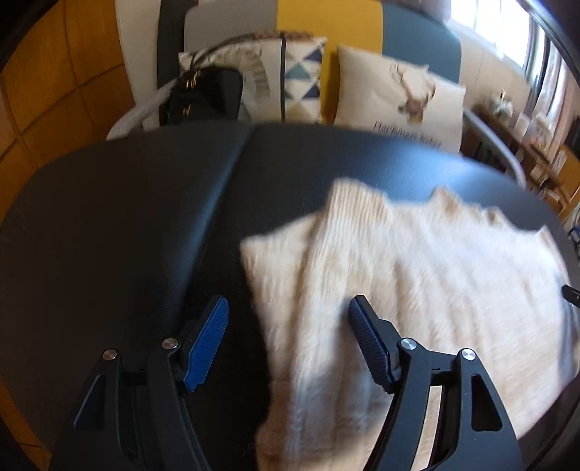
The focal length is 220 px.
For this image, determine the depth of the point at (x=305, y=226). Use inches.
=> About 6 in.
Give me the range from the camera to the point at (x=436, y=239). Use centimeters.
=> Approximately 15 cm.
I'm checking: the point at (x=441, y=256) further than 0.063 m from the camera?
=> yes
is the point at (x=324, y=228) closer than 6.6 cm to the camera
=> no
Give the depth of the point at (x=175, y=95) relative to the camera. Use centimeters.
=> Around 53 cm.
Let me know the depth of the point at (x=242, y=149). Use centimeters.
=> Depth: 27 cm.
